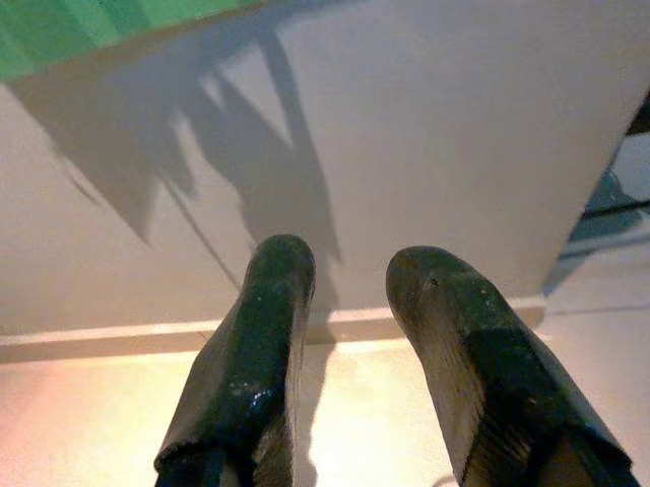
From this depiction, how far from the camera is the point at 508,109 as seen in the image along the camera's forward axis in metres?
0.39

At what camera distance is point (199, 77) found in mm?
367

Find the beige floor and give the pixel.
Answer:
(102, 426)

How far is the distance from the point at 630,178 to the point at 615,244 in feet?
0.56

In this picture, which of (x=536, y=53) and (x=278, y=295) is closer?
(x=278, y=295)

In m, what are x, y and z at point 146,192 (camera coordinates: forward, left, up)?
(0.497, 0.216, 0.055)

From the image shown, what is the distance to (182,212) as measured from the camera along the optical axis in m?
0.53

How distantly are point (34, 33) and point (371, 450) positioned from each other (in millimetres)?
702

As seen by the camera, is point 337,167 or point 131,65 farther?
point 337,167

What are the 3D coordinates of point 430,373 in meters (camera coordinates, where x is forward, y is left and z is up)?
(0.082, -0.021, -0.027)

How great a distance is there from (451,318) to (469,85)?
1.161 feet

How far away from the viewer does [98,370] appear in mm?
829

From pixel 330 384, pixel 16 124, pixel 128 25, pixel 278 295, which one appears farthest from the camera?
pixel 330 384

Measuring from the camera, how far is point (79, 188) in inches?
19.48

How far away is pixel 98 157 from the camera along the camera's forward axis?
1.487 ft

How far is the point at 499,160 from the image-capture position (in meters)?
0.44

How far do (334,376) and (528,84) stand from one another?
578 millimetres

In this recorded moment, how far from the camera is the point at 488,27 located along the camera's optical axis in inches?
12.91
